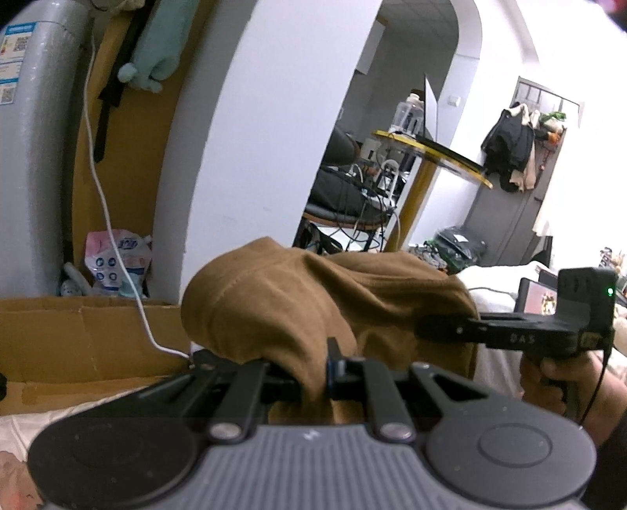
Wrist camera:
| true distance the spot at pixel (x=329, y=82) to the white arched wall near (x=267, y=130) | 14.3 cm. |
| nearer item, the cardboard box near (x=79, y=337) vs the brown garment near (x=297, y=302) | The brown garment. |
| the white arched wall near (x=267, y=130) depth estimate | 42.7 cm. |
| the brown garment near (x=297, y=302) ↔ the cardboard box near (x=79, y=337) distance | 52.3 cm. |
